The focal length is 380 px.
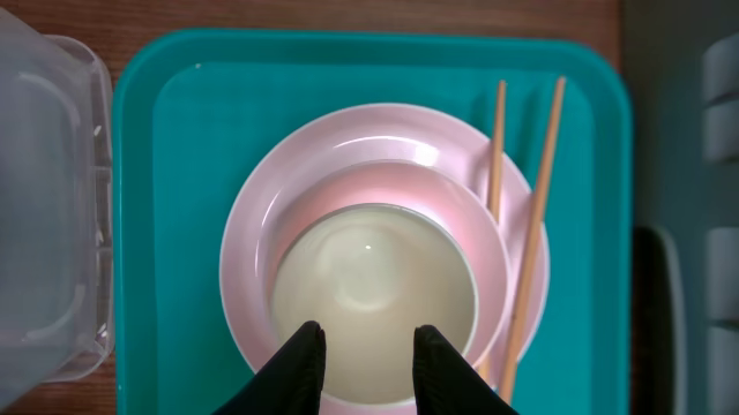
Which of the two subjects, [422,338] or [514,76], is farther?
[514,76]

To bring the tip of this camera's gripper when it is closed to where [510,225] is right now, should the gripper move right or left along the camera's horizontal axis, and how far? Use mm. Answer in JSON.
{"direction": "right", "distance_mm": 83}

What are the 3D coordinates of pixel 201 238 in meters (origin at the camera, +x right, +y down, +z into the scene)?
(-0.099, 0.017, 0.220)

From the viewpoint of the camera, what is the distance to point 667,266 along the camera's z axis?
21.9cm

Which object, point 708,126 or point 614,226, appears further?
point 614,226

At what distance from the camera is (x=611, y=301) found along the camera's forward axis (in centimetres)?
23.6

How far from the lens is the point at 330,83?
22.5 centimetres

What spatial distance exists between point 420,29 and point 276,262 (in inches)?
6.54

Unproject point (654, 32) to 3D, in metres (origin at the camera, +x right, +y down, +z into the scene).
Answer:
(0.171, -0.106, 0.224)

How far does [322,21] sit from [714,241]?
24.9 centimetres

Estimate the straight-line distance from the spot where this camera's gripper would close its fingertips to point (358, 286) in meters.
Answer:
0.13

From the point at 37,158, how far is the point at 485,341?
25.9 centimetres

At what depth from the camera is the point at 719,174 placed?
192mm

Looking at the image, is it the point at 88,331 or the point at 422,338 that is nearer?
the point at 422,338

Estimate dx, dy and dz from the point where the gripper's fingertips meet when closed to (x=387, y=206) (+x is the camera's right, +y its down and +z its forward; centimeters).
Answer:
(0.7, -3.4, 4.3)

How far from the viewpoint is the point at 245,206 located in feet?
0.67

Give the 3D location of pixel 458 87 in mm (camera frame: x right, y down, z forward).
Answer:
(55, -76, 232)

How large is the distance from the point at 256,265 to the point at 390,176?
92 mm

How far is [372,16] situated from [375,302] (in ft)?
0.57

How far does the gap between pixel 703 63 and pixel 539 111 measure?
0.268 ft

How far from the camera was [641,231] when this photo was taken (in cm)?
23.7

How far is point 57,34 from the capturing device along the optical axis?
0.695ft

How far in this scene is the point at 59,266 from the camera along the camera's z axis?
0.21 meters

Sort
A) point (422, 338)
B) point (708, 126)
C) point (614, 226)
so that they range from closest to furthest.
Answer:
point (422, 338) < point (708, 126) < point (614, 226)

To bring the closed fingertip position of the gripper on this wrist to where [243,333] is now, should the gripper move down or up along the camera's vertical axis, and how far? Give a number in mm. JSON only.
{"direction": "down", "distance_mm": 34}

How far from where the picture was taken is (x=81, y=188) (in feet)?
0.68

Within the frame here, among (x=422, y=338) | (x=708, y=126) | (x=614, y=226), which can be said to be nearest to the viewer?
(x=422, y=338)
